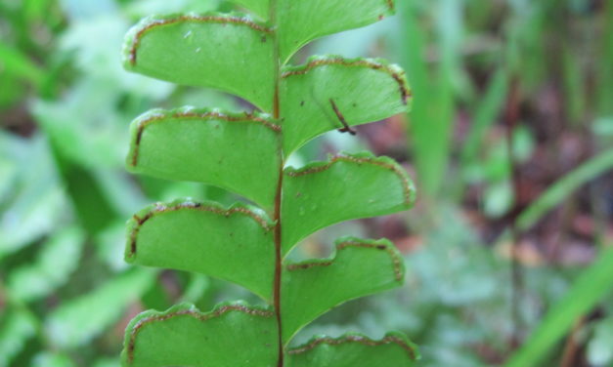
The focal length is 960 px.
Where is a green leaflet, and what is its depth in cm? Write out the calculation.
Location: (208, 150)
Edges: (132, 137), (279, 162)
Size in pixels = √((279 − 132)² + (162 − 137)²) = 149 px
True size ≈ 2.0 cm
Distance = focal length × true size ÷ size in pixels = 960 × 2.0 ÷ 149 = 12.9 cm
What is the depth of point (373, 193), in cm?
13.4
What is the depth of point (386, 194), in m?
0.134
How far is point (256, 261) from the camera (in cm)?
13.7
